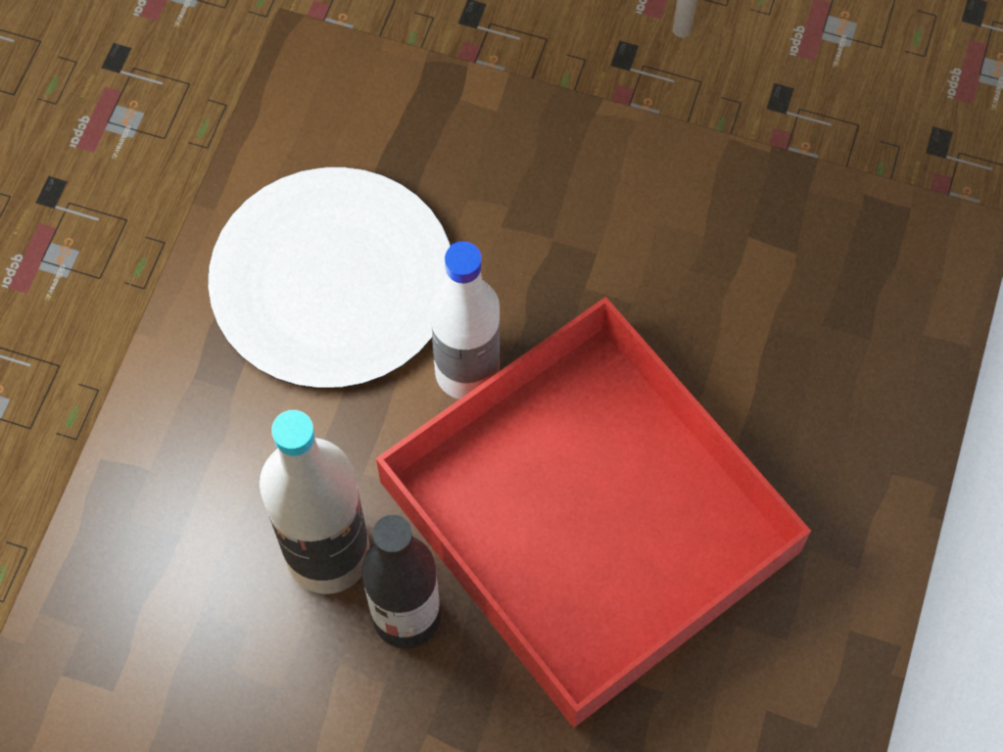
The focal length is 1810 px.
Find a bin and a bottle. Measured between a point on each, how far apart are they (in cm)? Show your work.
Bin: pixel (591, 508), depth: about 163.4 cm
Bottle: pixel (464, 323), depth: about 153.9 cm
Difference in the image plane: about 19.9 cm
Depth difference = 163.4 - 153.9 = 9.5 cm
Total distance = sqrt(difference in the image plane^2 + depth difference^2) = sqrt(19.9^2 + 9.5^2) = 22.1 cm
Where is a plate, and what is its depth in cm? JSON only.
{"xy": [328, 276], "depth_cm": 172.5}
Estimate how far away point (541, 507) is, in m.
1.634
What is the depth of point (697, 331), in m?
1.707
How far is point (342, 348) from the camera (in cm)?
169.4
